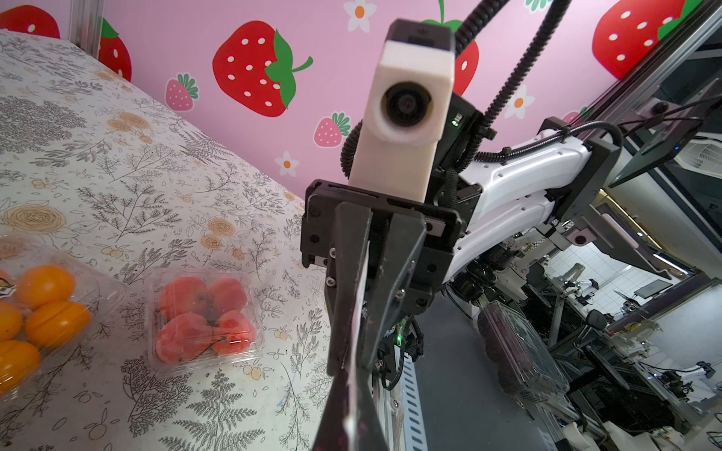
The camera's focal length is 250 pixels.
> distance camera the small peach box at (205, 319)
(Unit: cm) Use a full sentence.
Along the camera's viewing axis, the small peach box at (205, 319) is 23.7cm out.
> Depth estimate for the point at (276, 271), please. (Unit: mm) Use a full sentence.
The depth of the point at (276, 271) is 390mm.
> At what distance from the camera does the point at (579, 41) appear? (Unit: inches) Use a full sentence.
The point at (579, 41) lies at roughly 18.6in from the camera.
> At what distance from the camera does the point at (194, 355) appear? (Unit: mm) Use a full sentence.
The point at (194, 355) lies at roughly 211mm from the camera.
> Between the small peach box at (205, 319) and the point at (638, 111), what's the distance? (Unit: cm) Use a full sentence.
As the crow flies, the small peach box at (205, 319) to the point at (638, 111) is 78.9cm.
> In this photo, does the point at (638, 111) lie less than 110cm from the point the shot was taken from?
Yes
